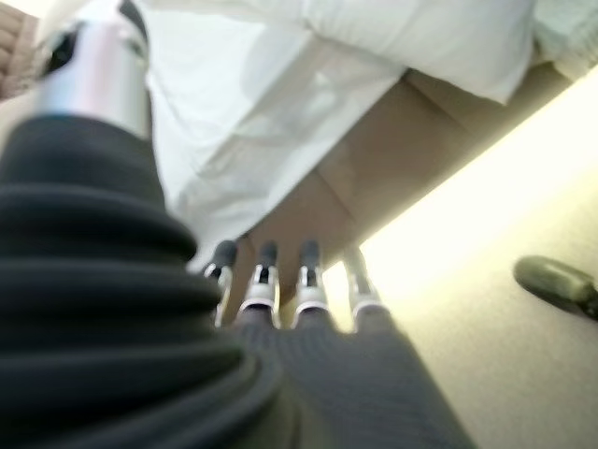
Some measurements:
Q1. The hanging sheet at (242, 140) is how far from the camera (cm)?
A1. 45.2

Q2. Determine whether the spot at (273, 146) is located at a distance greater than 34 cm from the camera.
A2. Yes.

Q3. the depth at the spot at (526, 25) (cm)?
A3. 28.1

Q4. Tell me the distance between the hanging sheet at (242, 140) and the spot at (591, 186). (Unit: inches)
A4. 20.9

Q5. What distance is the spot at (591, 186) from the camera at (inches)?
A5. 15.8

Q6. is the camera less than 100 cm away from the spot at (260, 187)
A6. Yes.

